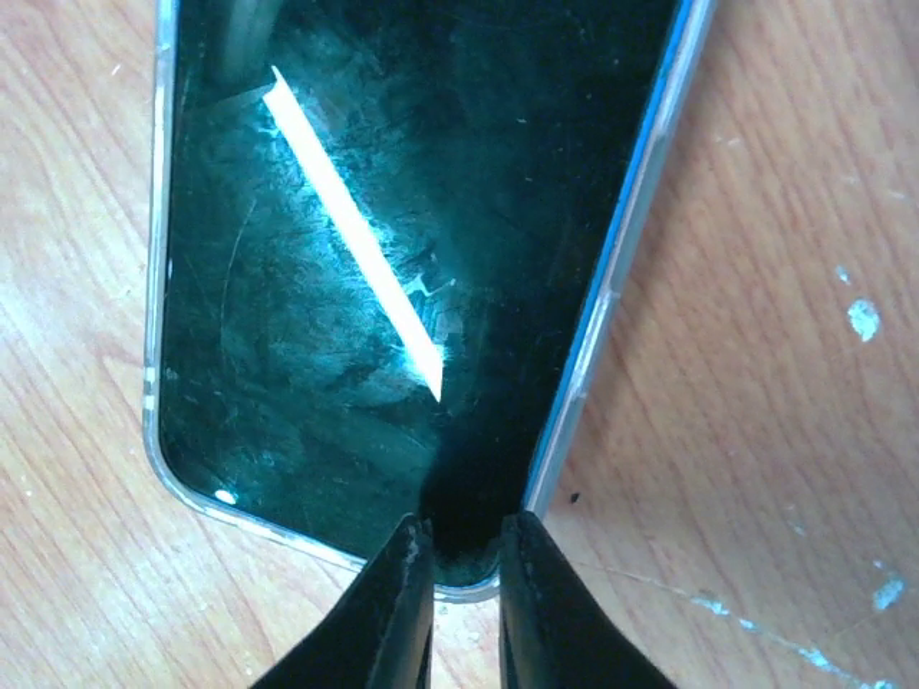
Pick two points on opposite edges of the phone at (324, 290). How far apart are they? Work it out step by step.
Real span ≈ 8.5 cm
Edges: (147, 284), (617, 301)
Span in the image = √((617 - 147)² + (301 - 284)²) = 470 px
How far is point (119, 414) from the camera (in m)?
0.12
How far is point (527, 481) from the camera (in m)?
0.10
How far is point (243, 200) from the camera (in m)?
0.10
